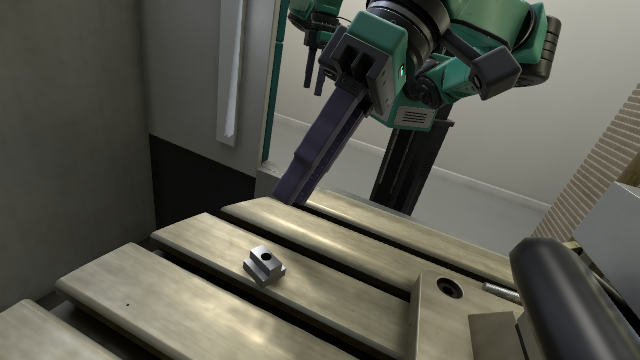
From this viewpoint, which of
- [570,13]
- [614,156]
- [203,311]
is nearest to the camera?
[203,311]

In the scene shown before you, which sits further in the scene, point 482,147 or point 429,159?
point 482,147

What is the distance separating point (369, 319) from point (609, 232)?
0.143 meters

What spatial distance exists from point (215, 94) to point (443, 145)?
256.7 centimetres

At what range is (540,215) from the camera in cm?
257.2

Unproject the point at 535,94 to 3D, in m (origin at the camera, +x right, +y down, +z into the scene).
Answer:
(1.835, -0.728, 2.342)

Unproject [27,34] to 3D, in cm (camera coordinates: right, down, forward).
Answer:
(-57.3, -28.5, 53.9)

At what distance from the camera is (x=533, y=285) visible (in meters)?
0.070

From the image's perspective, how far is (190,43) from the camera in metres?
0.676

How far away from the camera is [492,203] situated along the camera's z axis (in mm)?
2586

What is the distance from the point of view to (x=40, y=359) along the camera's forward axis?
0.454 feet

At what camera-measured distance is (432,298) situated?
0.199 m

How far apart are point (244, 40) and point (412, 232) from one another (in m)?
0.555

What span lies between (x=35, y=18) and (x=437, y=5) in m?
0.756

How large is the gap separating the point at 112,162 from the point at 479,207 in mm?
2628

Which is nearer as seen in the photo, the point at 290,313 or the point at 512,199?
the point at 290,313

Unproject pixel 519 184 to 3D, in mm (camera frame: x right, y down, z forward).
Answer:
(1905, 43, 2627)

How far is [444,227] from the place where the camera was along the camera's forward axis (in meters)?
2.021

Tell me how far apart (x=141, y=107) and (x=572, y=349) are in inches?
38.34

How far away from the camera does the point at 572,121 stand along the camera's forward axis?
230.9 cm

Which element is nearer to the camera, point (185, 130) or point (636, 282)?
point (636, 282)

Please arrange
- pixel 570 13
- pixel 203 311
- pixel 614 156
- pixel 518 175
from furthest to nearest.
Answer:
pixel 518 175
pixel 570 13
pixel 614 156
pixel 203 311

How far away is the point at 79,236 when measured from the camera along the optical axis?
77.3cm
